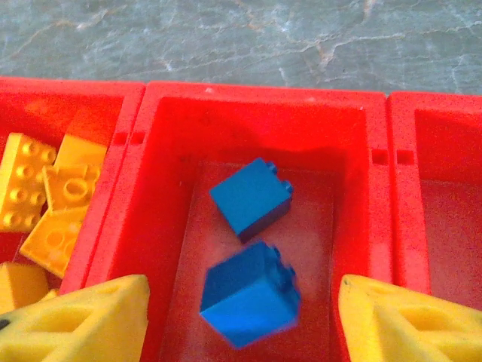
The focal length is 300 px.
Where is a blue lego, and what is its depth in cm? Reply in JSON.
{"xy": [250, 303], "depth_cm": 13.9}
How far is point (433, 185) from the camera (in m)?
0.19
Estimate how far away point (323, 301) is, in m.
0.18
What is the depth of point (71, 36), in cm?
29.1
